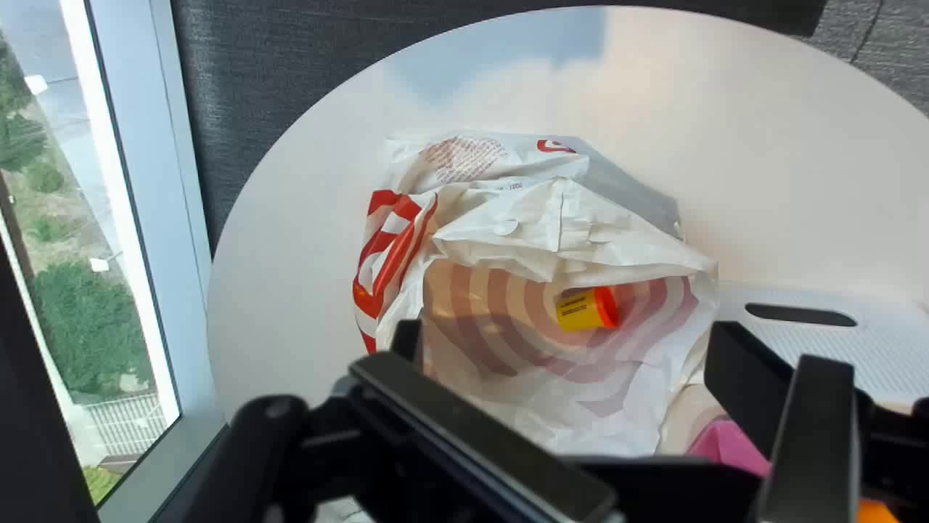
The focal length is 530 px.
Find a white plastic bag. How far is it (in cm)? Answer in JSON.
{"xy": [504, 226], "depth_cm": 47.9}
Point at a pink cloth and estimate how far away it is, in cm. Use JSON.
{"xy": [723, 445], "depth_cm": 45.5}
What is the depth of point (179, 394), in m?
2.034
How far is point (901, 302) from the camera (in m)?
0.547
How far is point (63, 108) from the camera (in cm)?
149.0
